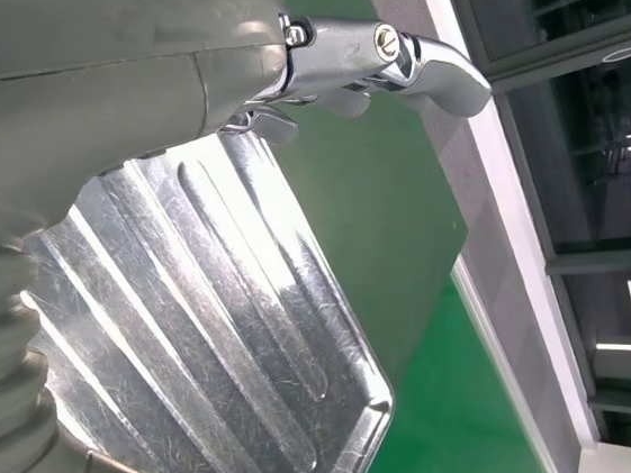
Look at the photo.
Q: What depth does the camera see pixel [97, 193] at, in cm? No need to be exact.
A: 24 centimeters
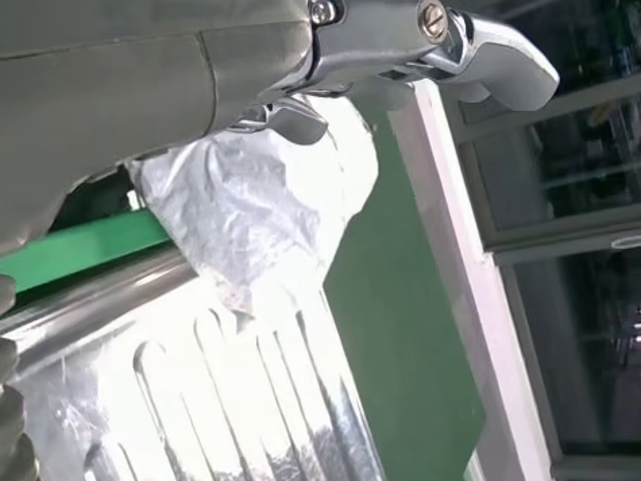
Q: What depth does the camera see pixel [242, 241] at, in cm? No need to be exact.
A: 24 centimeters
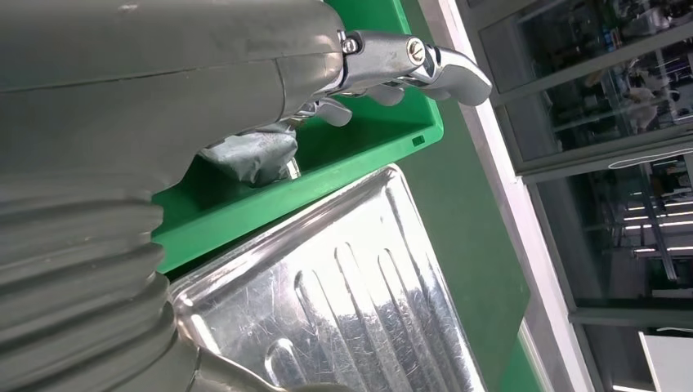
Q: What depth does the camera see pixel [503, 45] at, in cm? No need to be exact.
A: 278 centimeters
